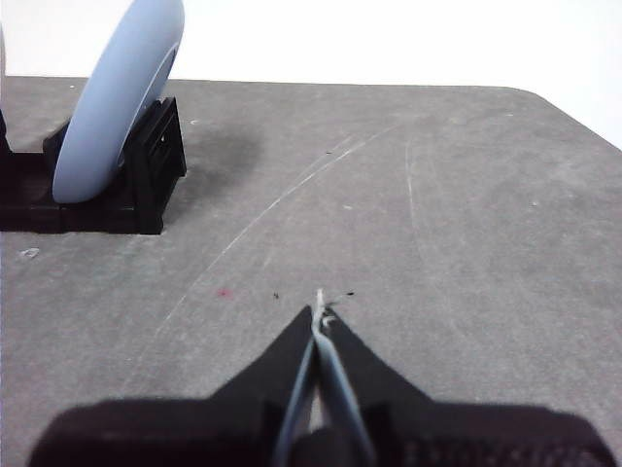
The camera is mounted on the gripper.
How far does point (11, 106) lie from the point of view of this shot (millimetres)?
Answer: Looks like 582 mm.
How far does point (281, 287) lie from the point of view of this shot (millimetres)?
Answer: Looks like 313 mm.
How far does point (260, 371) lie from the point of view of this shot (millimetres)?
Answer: Looks like 89 mm.
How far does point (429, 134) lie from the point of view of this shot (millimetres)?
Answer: Looks like 567 mm.
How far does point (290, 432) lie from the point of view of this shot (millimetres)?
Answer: Looks like 83 mm.
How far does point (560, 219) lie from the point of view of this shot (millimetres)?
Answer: Looks like 408 mm.
